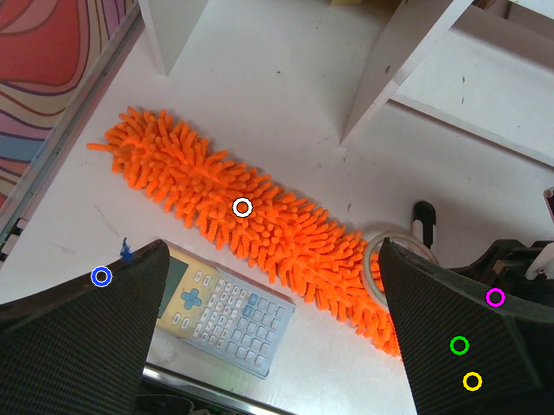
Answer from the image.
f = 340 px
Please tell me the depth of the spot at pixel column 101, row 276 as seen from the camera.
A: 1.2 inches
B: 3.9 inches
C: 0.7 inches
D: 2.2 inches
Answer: B
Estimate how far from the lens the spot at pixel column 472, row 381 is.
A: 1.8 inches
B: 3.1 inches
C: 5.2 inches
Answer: B
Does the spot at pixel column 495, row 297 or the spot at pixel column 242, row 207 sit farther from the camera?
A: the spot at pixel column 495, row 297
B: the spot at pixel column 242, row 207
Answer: B
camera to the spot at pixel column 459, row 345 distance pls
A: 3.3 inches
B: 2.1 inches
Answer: A
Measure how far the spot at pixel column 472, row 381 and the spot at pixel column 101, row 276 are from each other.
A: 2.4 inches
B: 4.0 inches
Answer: B
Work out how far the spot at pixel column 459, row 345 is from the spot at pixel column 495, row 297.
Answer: 0.6 inches.
